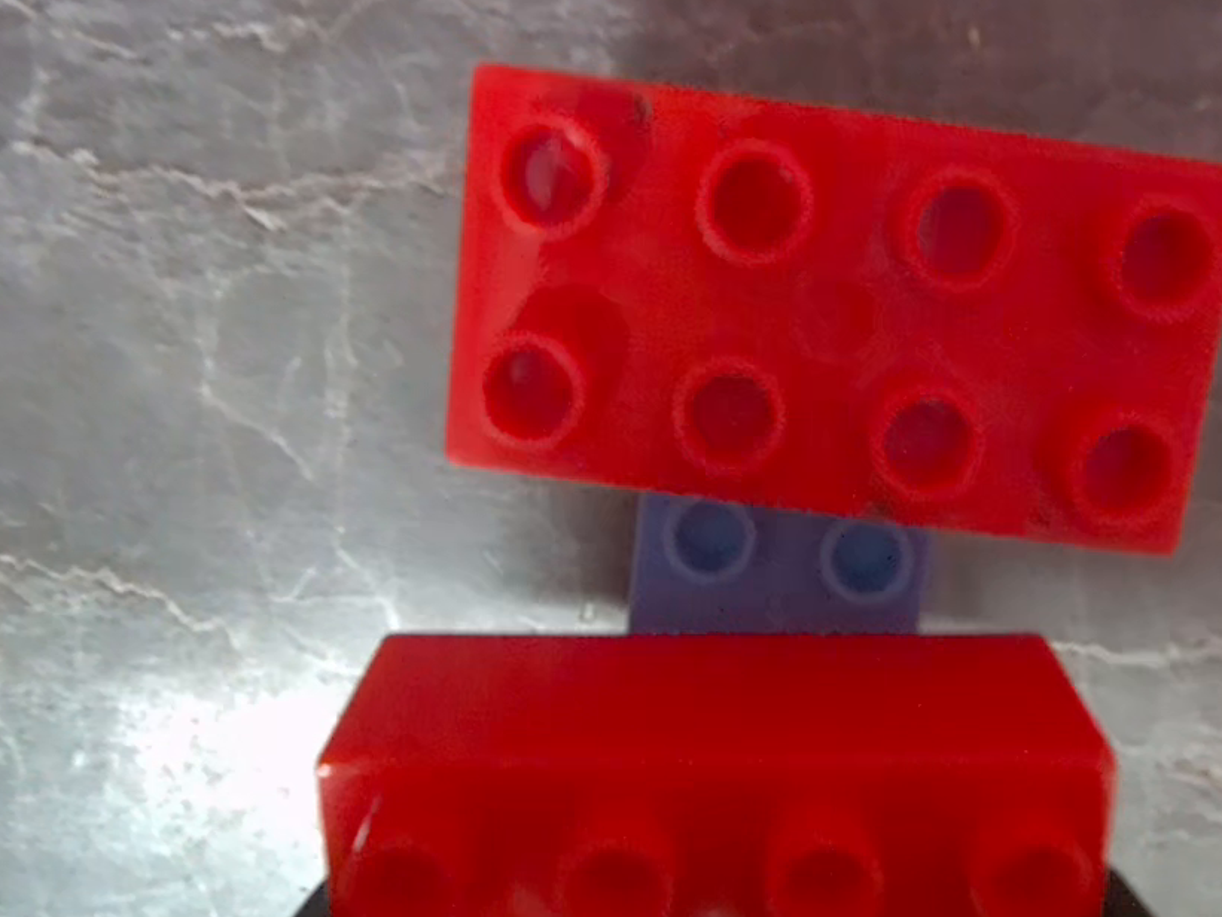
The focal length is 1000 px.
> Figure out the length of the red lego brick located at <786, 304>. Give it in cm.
6.1 cm.
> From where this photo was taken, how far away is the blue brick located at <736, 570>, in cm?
10.2 cm.
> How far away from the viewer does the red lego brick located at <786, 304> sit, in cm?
8.0 cm.
